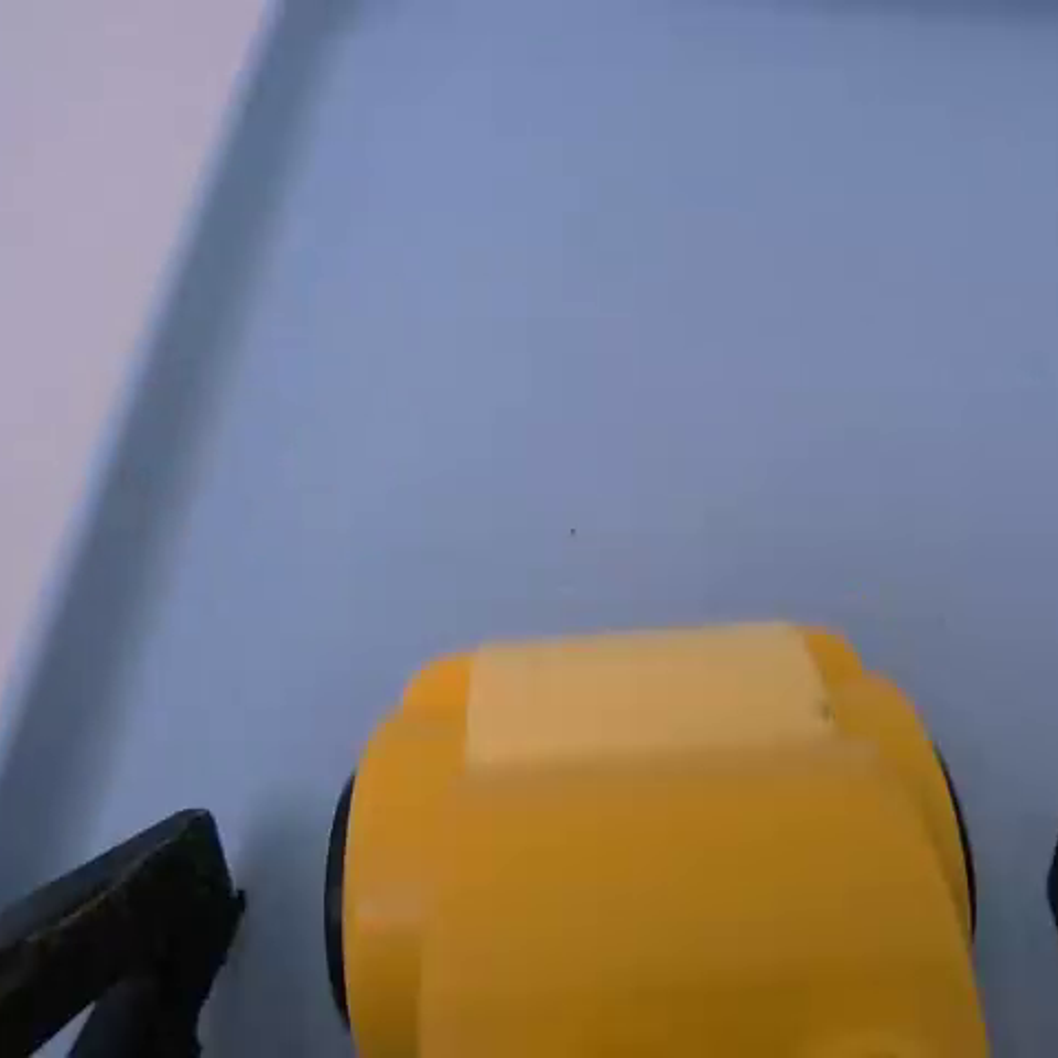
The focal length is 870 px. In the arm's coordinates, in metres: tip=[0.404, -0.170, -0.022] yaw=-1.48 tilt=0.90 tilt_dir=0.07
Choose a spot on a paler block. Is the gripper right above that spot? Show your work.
Paler block: at (642, 695)
Where the gripper would land: (641, 856)
Gap right in the image: about 0.000 m
Gap up in the image: about 0.012 m
Image right, in the arm's axes = (cos(yaw), sin(yaw)) = (cos(-1.48), sin(-1.48)) = (0.091, -0.996)
Image up, in the arm's axes = (-sin(yaw), cos(yaw)) = (0.996, 0.091)
Move = gap right * image right + gap up * image up = 0.000 * (0.091, -0.996) + 0.012 * (0.996, 0.091) = (0.012, 0.001) m
New position = tip + move = (0.404, -0.170) + (0.012, 0.001) = (0.416, -0.169) m
Length of the move = sqrt(0.012^2 + 0.001^2) = 0.012 m
Lined up (within 0.02 m)? 0.012 < 0.02, so yes
